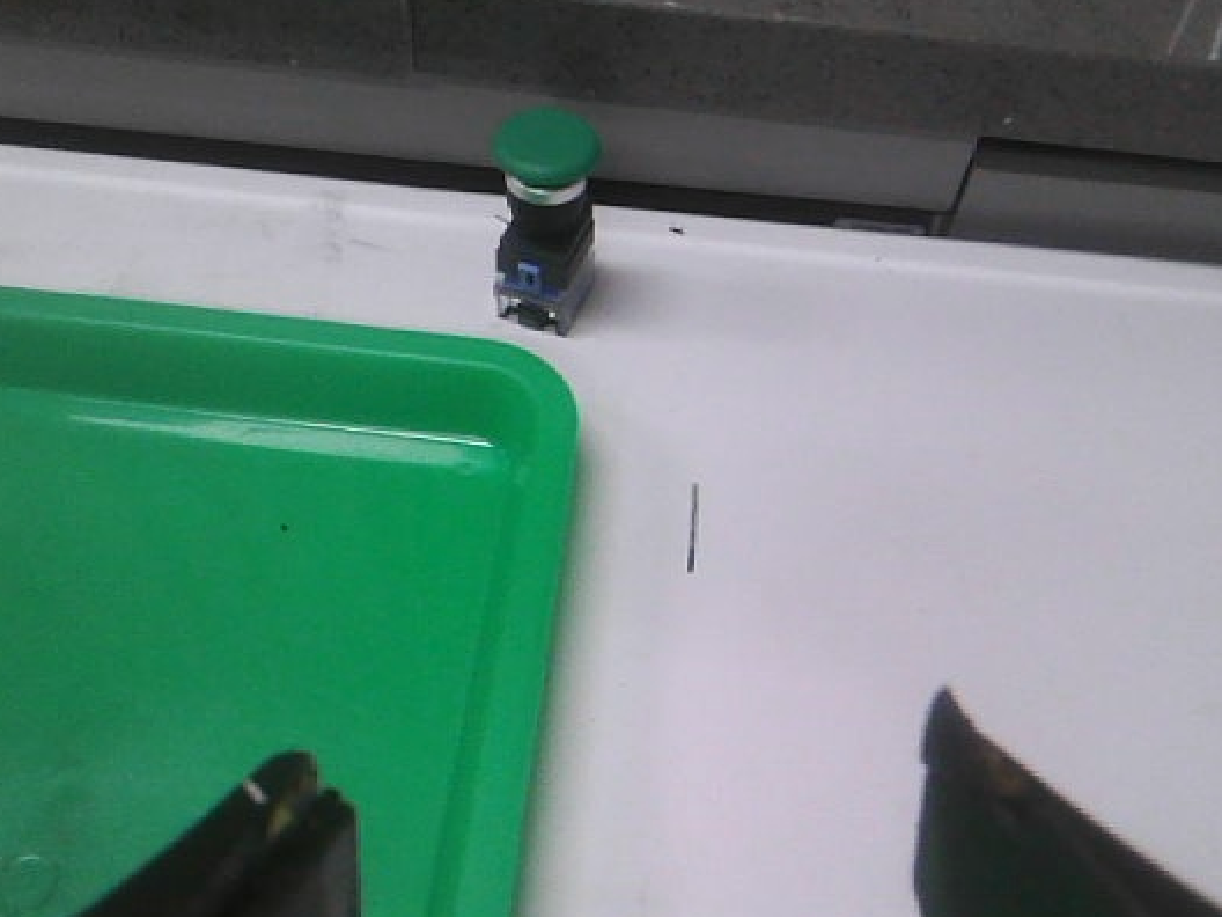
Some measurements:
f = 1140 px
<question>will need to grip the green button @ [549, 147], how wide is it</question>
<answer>Probably around 0.037 m.</answer>
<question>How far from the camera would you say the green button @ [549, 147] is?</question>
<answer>The depth is 0.396 m.</answer>
